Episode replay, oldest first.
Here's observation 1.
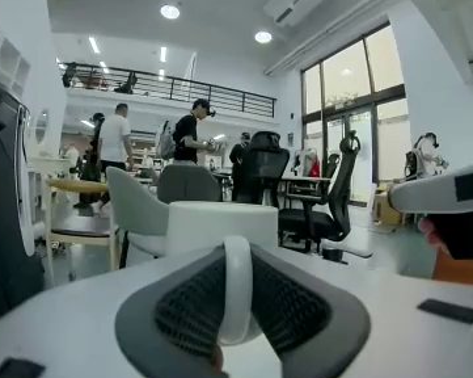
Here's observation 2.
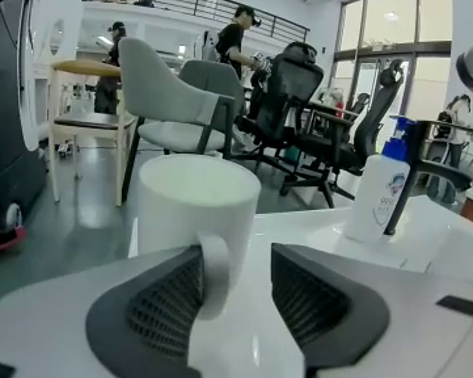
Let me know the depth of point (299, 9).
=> 4.41 meters.
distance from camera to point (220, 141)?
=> 0.82 meters.
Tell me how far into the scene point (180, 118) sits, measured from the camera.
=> 0.62 meters.
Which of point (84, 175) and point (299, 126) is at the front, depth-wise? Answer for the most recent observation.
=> Point (84, 175).
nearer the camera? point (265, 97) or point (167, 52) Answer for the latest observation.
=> Point (265, 97).
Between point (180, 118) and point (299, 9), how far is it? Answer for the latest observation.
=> 6.81 meters.
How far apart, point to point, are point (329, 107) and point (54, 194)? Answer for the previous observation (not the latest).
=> 6.67 meters.
